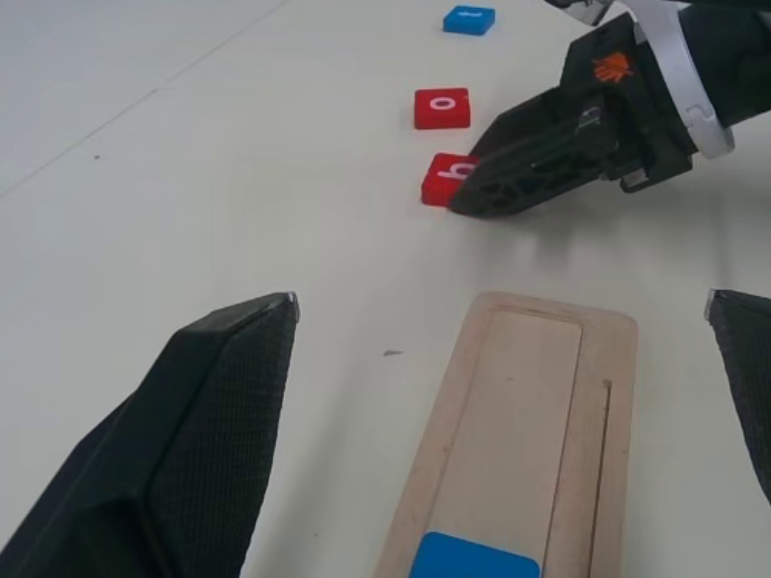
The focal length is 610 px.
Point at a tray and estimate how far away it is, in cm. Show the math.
Location: (525, 438)
Opposite edges: (416, 457), (625, 472)
Span in the image = √((625 − 416)² + (472 − 457)²) = 210 px
Physical span ≈ 6.0 cm
Distance from the camera = focal length × physical span / span in the image = 610 × 6.0 / 210 = 17.4 cm
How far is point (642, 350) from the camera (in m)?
0.212
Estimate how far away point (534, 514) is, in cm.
16.6
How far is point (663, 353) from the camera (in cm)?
21.1
